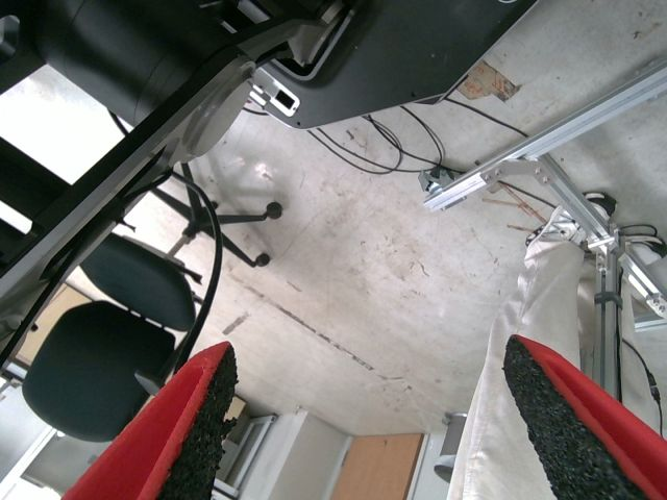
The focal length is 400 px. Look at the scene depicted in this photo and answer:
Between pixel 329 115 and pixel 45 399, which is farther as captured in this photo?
pixel 45 399

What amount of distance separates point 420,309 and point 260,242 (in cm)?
85.1

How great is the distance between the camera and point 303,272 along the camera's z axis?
2066mm

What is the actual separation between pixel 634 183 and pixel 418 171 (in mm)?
577

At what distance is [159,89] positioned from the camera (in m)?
0.339

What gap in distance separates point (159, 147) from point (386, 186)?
113.7 cm

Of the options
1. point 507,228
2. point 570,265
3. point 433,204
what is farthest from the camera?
point 507,228

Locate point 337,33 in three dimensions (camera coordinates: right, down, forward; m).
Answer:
(0.002, -0.388, 0.695)

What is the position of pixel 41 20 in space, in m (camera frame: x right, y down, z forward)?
(-0.240, -0.192, 0.324)

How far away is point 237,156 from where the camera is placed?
161.7 centimetres

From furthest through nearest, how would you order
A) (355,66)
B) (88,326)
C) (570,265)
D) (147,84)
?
1. (88,326)
2. (570,265)
3. (355,66)
4. (147,84)

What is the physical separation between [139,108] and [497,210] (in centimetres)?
115.4

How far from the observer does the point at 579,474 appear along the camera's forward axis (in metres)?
0.070

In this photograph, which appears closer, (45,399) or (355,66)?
(355,66)

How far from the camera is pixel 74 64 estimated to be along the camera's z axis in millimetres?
339

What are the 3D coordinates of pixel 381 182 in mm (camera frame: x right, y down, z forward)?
(159, -255, 1394)

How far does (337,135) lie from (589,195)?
2.500 ft

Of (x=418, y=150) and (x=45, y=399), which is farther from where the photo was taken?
(x=45, y=399)

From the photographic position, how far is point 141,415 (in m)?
0.074

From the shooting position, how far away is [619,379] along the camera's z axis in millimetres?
756

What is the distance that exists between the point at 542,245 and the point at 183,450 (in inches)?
49.52

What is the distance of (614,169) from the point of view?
3.316 feet

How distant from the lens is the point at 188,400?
77mm
